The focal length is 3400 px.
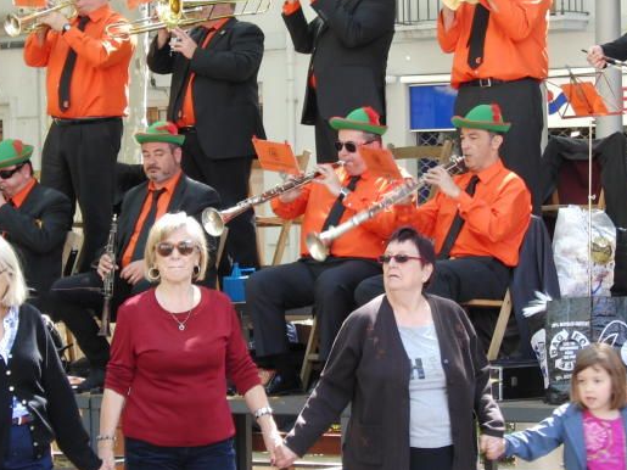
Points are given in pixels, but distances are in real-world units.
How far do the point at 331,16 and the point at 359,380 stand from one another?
536cm

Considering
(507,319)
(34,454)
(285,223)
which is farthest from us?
(285,223)

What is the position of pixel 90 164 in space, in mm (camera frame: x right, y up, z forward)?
(-1324, 416, 20198)

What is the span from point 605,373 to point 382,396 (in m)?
1.02

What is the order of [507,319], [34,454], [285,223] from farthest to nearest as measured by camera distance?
1. [285,223]
2. [507,319]
3. [34,454]

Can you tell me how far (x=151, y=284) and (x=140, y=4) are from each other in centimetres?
241

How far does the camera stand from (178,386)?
14.3 metres

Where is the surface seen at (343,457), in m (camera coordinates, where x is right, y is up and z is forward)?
(0.12, -0.88, 13.47)

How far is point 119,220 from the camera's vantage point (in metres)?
18.9

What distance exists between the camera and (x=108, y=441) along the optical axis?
14.0 meters

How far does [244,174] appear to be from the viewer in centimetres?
2035

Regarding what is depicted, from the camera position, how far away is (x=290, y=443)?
1367 cm

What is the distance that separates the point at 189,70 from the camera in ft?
66.8

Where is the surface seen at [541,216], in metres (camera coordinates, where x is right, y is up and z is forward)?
(1.16, 0.10, 17.26)

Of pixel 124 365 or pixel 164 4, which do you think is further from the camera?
pixel 164 4

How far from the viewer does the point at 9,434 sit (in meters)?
12.9

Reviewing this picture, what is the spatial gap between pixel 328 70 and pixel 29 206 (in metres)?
1.97

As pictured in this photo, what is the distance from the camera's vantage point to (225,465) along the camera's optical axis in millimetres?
14590

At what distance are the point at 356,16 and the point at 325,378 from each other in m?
5.20

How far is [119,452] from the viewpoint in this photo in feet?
67.7

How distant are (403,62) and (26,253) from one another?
21190 millimetres

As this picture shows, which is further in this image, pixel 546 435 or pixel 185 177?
pixel 185 177

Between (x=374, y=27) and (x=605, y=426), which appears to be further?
(x=374, y=27)
